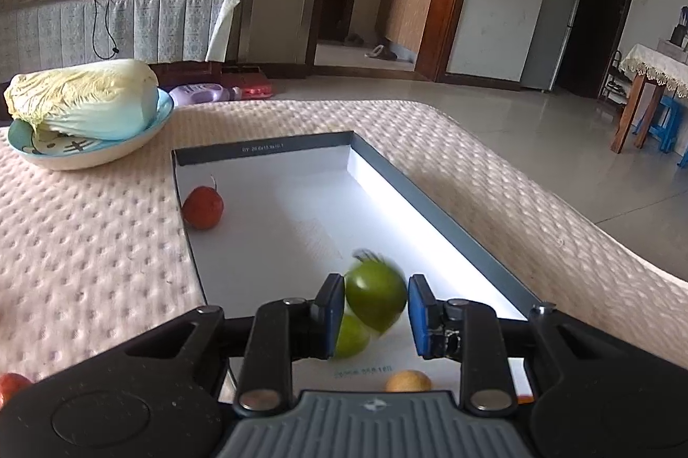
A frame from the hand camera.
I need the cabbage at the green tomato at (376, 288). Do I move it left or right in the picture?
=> Right.
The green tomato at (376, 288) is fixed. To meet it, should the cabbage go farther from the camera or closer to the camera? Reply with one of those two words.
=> Closer.
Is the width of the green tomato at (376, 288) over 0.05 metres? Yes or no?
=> No.
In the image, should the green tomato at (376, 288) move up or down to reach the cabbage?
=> Up.
